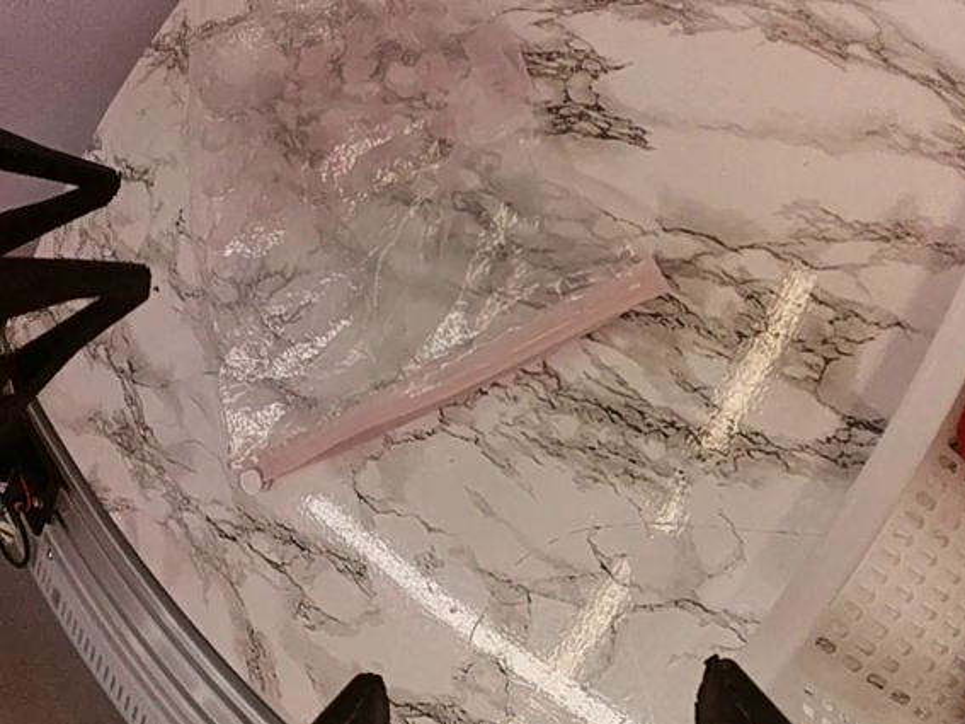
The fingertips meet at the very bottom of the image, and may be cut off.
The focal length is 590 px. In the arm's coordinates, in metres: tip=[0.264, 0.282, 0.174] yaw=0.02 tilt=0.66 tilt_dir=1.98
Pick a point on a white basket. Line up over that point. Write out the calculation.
White basket: at (868, 651)
Spot straight below the gripper: (640, 574)
Error right in the picture ≈ 0.105 m
Error up in the picture ≈ -0.040 m
Picture right, in the arm's axes = (cos(yaw), sin(yaw)) = (cos(0.02), sin(0.02)) = (1.000, 0.020)
Picture up, in the arm's axes = (-sin(yaw), cos(yaw)) = (-0.020, 1.000)
Move = error right × picture right + error up × picture up = 0.105 × (1.000, 0.020) + (-0.040) × (-0.020, 1.000) = (0.106, -0.038) m
Target = tip + move = (0.264, 0.282) + (0.106, -0.038) = (0.370, 0.244) m
Length of the move = √(0.106² + (-0.038)²) = 0.113 m
Lined up to begin with (within 0.02 m)? 0.113 ≥ 0.02, so no
